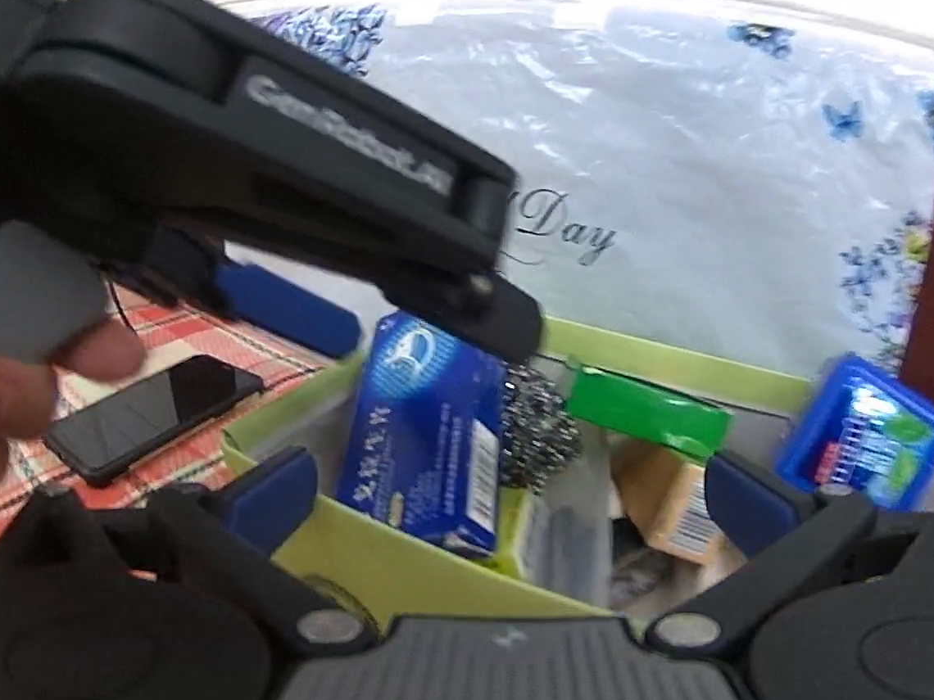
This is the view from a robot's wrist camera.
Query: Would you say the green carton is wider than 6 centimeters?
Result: no
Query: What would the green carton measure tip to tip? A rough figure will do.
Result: 7 centimeters
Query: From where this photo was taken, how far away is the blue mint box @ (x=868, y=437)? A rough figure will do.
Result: 22 centimeters
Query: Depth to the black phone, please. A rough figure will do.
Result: 35 centimeters
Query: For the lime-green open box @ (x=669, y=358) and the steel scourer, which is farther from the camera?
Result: the lime-green open box
